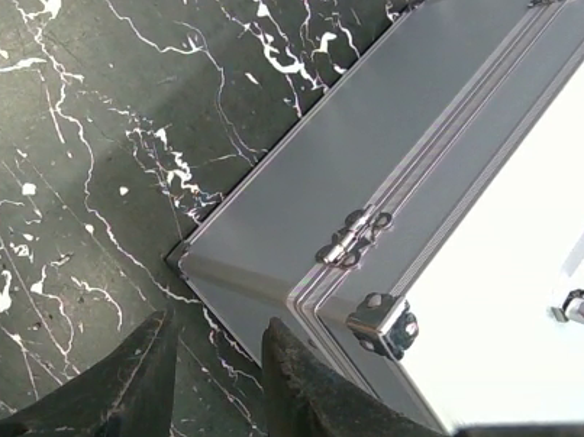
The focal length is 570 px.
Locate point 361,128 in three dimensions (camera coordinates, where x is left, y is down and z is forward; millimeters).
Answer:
(-35, -47, 305)

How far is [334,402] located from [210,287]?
0.208 meters

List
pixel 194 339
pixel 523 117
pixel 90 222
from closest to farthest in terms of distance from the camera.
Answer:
pixel 523 117 < pixel 90 222 < pixel 194 339

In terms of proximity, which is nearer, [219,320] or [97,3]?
[97,3]

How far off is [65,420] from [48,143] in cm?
22.2

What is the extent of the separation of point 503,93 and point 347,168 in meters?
0.074

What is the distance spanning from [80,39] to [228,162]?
104mm

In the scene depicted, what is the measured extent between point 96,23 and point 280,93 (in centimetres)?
11.7

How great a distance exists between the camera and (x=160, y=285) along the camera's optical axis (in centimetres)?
31.1

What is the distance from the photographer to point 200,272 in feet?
0.936

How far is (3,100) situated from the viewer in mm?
252

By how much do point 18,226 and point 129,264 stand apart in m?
0.062

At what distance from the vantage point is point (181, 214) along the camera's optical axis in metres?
0.316

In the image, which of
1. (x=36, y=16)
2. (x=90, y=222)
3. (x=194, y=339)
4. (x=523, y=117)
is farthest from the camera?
(x=194, y=339)

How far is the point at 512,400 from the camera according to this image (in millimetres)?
239

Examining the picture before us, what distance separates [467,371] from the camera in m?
0.218

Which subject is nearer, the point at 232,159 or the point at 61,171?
the point at 61,171

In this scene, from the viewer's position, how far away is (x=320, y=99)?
369 millimetres

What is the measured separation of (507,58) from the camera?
280mm

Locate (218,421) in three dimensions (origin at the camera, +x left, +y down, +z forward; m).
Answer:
(0.046, 0.126, 0.344)

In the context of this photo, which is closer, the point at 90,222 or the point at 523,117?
the point at 523,117

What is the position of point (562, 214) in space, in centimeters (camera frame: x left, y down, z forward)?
(-11.0, -0.1, 24.7)

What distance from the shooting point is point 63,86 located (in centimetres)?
26.9
